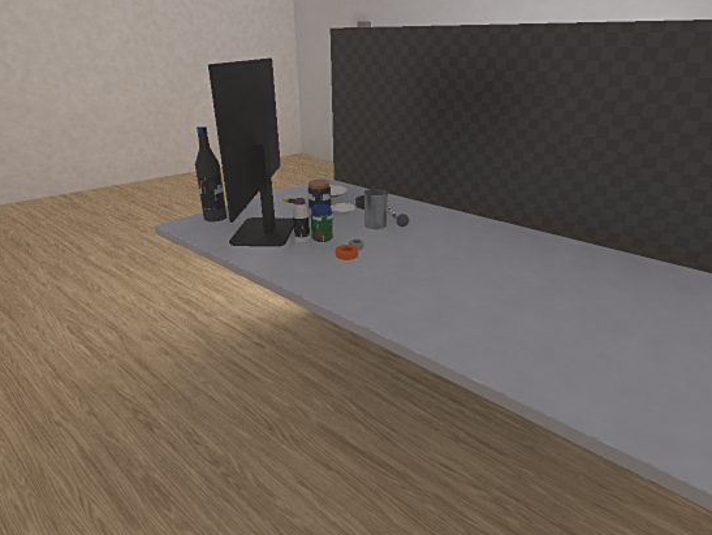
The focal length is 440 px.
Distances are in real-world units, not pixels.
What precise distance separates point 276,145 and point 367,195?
390 millimetres

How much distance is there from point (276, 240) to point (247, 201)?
165 mm

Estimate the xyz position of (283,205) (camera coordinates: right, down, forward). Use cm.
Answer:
(-27.1, -23.4, 164.3)

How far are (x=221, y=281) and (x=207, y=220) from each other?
3.681 ft

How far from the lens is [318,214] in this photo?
1288 mm

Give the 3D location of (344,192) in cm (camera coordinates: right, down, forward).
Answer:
(-4.6, -30.0, 173.7)

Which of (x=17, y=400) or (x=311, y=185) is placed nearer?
(x=311, y=185)

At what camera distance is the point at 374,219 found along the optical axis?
1409 millimetres

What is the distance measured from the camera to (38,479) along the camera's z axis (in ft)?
4.593

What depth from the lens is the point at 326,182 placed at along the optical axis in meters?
1.561

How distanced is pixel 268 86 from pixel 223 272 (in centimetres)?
148.6

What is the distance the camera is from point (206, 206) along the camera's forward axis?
1.464m

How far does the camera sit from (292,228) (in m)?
1.410

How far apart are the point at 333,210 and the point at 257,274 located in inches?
18.58

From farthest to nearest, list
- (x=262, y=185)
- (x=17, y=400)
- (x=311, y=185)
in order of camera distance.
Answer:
1. (x=17, y=400)
2. (x=311, y=185)
3. (x=262, y=185)

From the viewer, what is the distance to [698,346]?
2.826 ft

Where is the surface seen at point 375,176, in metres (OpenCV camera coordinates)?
(0.084, -0.393, 1.883)

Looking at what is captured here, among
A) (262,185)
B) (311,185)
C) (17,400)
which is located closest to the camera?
(262,185)

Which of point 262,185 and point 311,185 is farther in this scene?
point 311,185

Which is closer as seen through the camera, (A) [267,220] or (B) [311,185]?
(A) [267,220]

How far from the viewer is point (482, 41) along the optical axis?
1.401m

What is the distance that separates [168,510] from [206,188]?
97.9 cm

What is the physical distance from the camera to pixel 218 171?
143.4 cm
